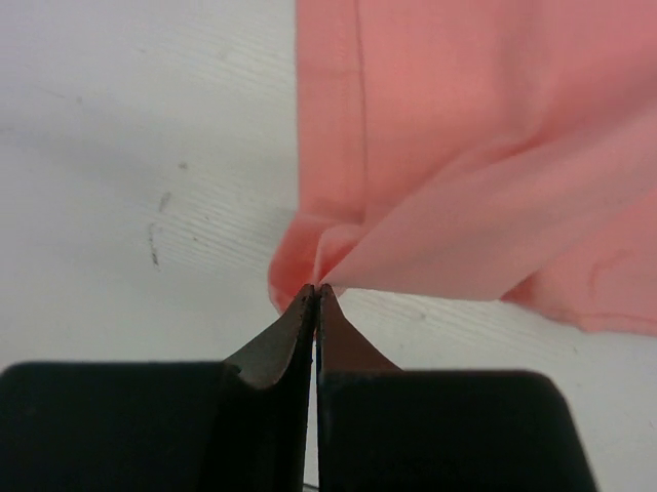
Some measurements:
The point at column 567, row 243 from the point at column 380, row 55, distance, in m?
0.141 metres
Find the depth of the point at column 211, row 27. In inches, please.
7.8 inches
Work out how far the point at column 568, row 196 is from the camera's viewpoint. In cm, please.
19.9 centimetres
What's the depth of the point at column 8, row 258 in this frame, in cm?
22.3 centimetres
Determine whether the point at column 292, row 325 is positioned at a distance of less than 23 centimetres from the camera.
yes
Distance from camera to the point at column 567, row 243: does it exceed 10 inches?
no
